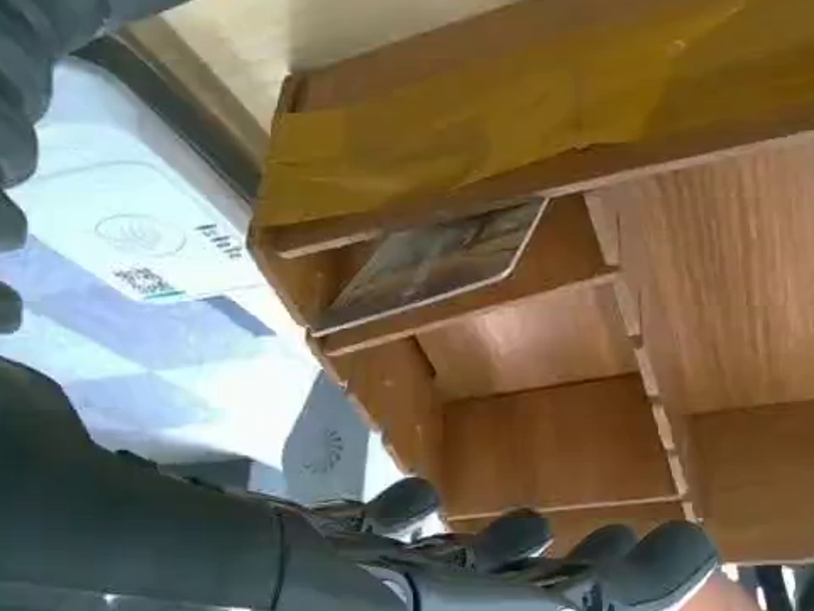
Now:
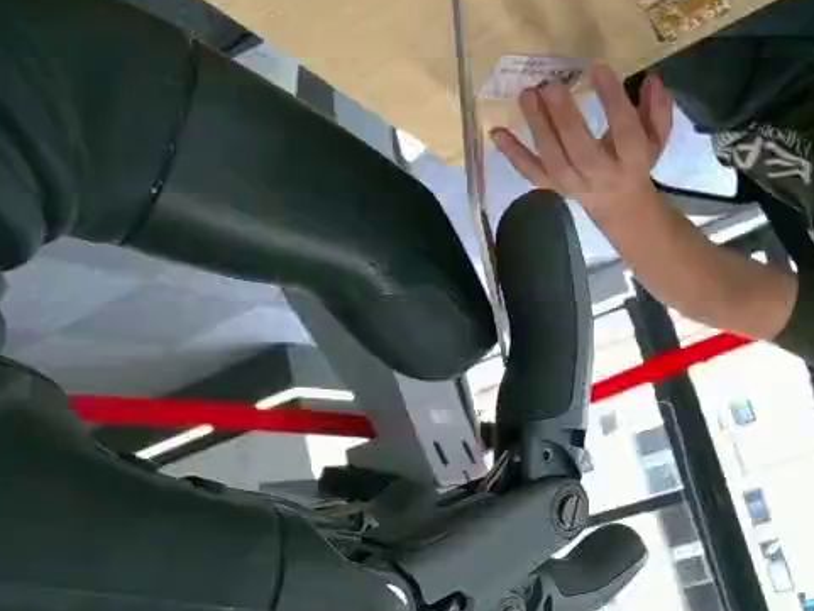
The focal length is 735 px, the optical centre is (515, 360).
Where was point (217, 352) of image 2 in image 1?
[183, 448]
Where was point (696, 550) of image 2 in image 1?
out of view
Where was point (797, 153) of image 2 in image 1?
hidden
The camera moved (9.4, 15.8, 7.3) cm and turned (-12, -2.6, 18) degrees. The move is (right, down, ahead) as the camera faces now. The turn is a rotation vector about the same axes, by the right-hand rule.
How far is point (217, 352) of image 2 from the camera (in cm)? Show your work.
Match in image 1: (183, 448)
Lens distortion: small
Without the rotation = (183, 448) rotated by (12, 2.6, -18) degrees = (245, 386)
Shift in y = 386 − 352 = 34 px
Pixels from centre = 386 − 360 = 26 px
Depth = (focal length × move down − pixels from centre × move ahead) / shift = (735 × 15.8 − 26 × 7.3) / 34 = (11613 − 189.8) / 34 = 11423.2 / 34 = 336.0 cm
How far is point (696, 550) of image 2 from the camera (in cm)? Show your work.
Match in image 1: out of view, so can't triangulate
Depth by eye ≈ 343.5 cm
